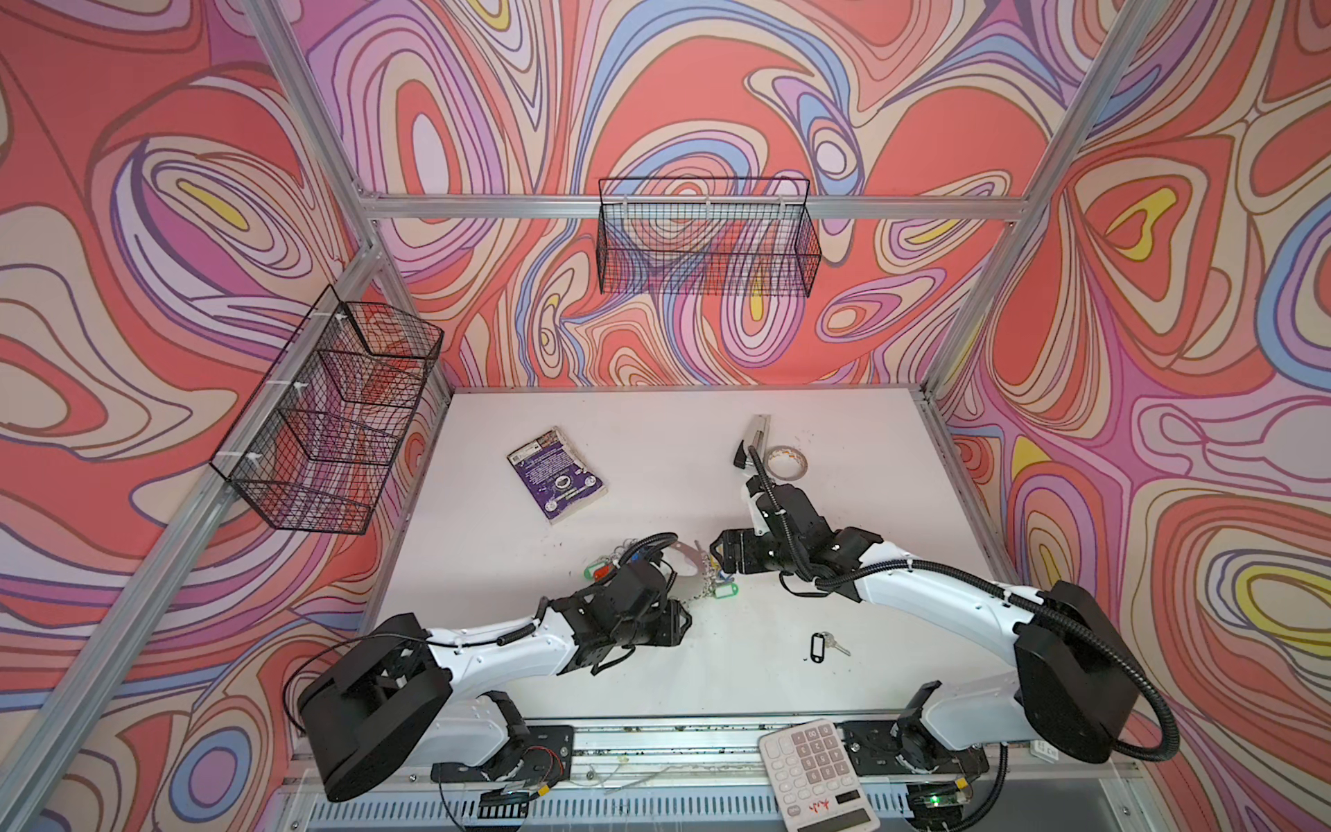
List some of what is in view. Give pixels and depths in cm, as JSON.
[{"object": "key with black tag", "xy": [819, 641], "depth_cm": 85.6}, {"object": "white pink calculator", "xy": [816, 786], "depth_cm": 70.5}]
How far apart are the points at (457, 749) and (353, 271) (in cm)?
78.4
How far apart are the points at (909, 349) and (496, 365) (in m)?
0.992
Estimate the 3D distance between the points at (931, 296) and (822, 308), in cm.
23.1
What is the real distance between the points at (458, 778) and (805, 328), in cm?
105.2
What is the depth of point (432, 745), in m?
0.521
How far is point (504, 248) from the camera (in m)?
1.005
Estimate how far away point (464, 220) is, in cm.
95.8
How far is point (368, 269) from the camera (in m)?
0.897
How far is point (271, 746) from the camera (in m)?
0.705
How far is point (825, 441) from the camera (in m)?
1.145
